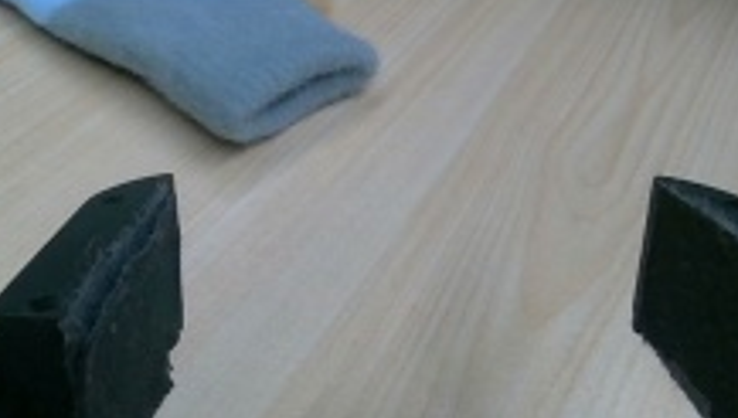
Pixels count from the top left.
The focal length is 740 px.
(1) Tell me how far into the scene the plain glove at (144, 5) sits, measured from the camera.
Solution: 195 millimeters.
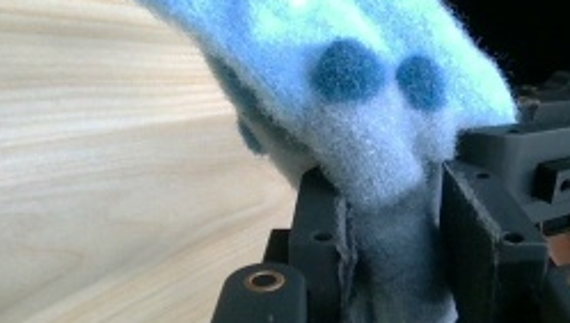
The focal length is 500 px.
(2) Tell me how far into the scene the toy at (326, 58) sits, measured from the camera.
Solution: 88 millimeters.
